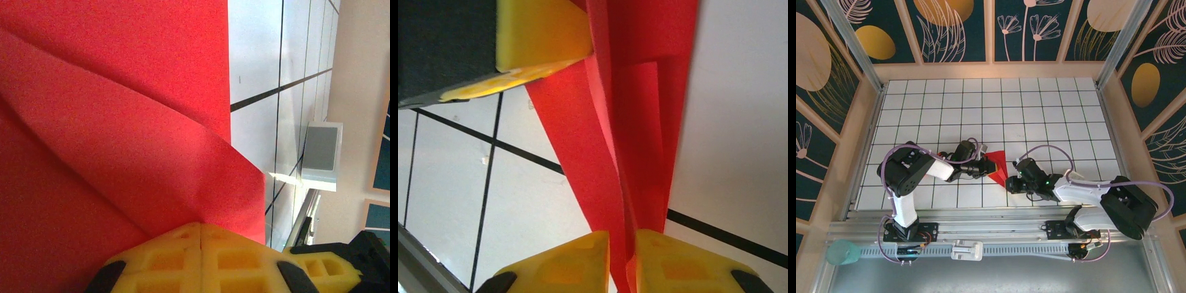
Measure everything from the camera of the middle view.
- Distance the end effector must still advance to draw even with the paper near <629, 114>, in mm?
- 31 mm
